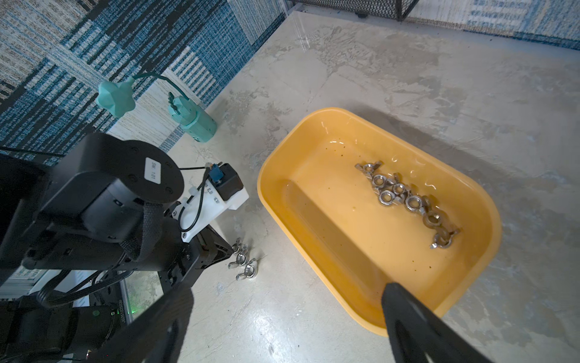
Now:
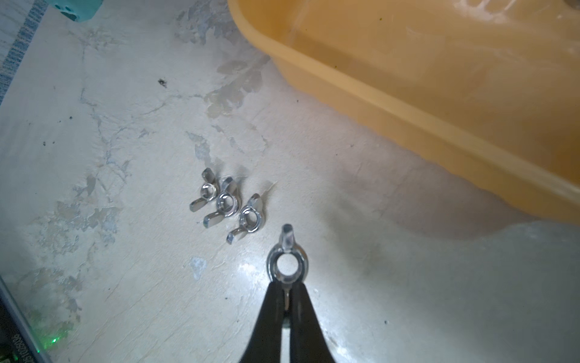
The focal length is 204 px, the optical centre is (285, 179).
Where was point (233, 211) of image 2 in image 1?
[243, 264]
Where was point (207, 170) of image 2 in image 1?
[238, 238]
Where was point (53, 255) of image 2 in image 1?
hidden
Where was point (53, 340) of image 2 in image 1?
[137, 309]
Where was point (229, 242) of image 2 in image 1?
[237, 279]
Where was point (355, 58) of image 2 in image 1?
[315, 203]
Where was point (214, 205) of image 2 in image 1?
[235, 257]
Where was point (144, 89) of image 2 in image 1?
hidden
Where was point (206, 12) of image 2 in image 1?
[258, 157]
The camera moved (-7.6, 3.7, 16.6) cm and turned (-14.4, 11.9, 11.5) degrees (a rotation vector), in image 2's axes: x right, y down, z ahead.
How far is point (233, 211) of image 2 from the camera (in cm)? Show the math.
In image 1: (243, 264)
Lens distortion: small, but non-square pixels can throw off triangulation
Estimated depth ≈ 17.0 cm
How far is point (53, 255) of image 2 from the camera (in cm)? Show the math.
In image 1: hidden, so can't triangulate
Estimated depth ≈ 22.6 cm
